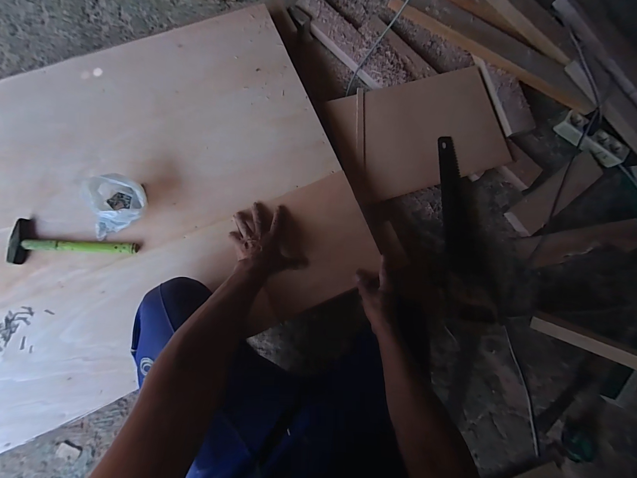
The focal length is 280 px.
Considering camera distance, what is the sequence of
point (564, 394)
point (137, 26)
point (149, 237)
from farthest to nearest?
point (137, 26)
point (564, 394)
point (149, 237)

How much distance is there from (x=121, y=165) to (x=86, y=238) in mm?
173

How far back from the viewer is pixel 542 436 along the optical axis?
69.0 cm

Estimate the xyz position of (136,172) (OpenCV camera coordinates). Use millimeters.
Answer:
(-405, -148, 617)

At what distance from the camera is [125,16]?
0.778m

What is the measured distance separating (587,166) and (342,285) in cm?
74.8

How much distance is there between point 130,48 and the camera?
2.160 ft

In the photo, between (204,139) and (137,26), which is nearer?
(204,139)

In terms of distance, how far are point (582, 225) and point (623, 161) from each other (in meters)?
0.248

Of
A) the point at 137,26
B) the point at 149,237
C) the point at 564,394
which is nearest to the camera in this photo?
the point at 149,237

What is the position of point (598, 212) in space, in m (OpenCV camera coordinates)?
(0.751, -0.070, 0.744)

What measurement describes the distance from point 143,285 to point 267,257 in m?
0.285

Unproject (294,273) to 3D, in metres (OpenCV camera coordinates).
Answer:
(-0.052, 0.074, 0.602)

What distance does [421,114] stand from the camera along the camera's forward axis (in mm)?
711

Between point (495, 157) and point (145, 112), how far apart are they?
2.852 feet

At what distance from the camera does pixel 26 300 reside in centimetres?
56.5

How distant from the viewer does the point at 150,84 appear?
64.5cm

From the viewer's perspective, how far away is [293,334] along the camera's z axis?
0.698 metres

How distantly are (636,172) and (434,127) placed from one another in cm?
61.6

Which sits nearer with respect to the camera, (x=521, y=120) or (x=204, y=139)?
(x=204, y=139)

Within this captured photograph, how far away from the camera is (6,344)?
0.547 m

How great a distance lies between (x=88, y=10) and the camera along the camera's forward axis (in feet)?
2.517

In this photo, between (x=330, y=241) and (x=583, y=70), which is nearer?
(x=330, y=241)
